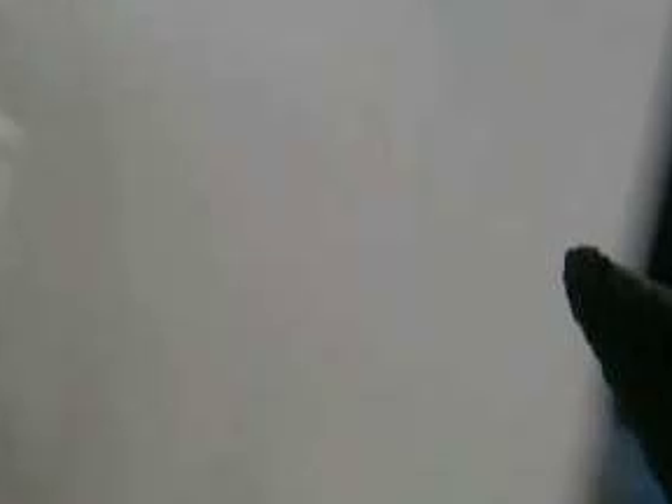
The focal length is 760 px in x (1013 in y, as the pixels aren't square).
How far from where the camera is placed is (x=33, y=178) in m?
0.34

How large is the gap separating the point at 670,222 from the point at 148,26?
0.29 meters

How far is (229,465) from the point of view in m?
0.40

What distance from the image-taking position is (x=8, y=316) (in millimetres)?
347

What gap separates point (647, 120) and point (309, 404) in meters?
0.20

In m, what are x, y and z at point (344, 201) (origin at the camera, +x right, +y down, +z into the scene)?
(0.002, -0.019, 0.392)

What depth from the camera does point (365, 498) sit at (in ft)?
1.39

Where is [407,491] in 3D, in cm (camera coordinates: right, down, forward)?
(3.6, 9.7, 42.8)

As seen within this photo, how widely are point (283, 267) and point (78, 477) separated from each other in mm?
135

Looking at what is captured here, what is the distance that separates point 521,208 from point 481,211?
0.068ft

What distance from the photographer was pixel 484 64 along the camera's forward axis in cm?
39.9

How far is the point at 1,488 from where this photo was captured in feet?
1.19

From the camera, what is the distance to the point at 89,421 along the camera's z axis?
0.37m

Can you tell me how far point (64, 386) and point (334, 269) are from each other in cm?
14.5

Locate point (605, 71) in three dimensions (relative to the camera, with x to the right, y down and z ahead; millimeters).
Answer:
(131, -68, 416)

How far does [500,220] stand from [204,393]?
166 mm

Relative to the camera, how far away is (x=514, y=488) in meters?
0.44

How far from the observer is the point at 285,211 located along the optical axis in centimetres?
38.4
